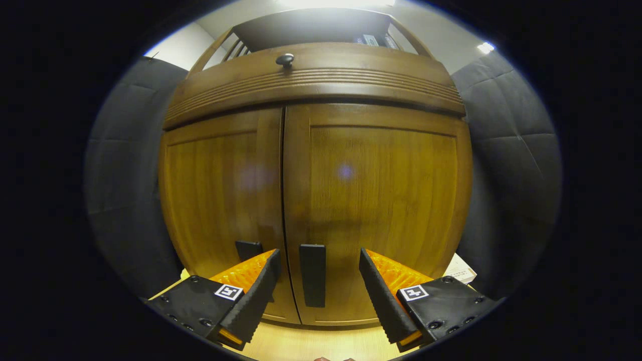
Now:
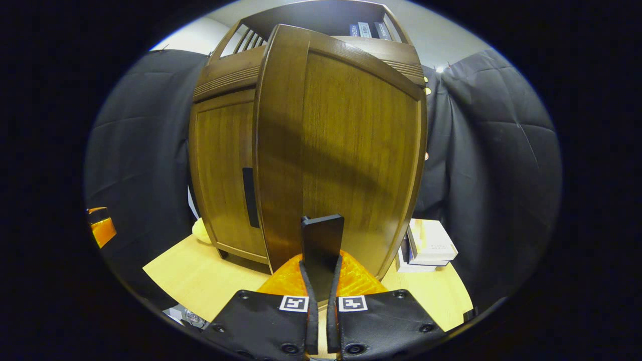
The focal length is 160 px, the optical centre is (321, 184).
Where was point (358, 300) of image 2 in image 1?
on the gripper
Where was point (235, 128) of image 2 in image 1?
[217, 169]
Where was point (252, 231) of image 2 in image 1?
hidden
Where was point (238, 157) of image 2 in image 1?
[225, 213]
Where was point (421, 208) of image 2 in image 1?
hidden
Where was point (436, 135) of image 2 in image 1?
hidden
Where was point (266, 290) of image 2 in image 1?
on the gripper
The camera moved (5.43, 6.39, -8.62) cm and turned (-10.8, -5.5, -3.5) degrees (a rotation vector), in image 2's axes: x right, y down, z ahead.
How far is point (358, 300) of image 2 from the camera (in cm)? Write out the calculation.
Match in image 1: it moves with the camera, so can't triangulate
Estimated depth ≈ 5.8 cm
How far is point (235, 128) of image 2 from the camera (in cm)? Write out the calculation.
Match in image 1: (217, 169)
Lens distortion: too large to triangulate
Estimated depth ≈ 28.0 cm
